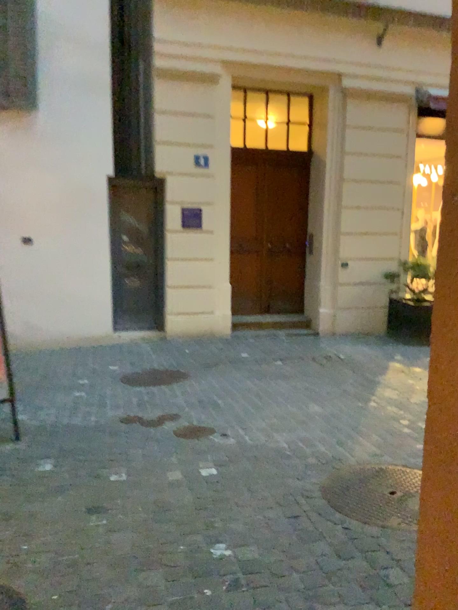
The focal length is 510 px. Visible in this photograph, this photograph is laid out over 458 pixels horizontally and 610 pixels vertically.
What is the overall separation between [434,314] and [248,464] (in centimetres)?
222

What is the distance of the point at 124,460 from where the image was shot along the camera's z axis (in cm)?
303

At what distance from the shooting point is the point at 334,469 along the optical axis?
2.85m

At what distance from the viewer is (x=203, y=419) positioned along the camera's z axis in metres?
3.74

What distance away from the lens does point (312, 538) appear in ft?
7.12

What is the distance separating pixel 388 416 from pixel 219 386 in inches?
60.9

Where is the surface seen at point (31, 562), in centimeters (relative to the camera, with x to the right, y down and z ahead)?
(-79, 106, 203)

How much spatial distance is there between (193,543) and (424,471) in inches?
57.2

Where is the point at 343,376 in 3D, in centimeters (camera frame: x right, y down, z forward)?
(113, 76, 494)

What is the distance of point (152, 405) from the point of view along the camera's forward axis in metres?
4.10

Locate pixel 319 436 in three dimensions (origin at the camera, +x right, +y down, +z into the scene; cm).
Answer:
(61, 92, 336)

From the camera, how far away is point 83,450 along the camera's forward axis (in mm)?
3193

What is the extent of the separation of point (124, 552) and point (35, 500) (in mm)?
717

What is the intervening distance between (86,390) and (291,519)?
2.73 m

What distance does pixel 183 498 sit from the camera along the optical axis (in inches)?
100

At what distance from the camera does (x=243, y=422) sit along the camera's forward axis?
367 cm

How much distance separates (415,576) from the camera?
3.28 feet
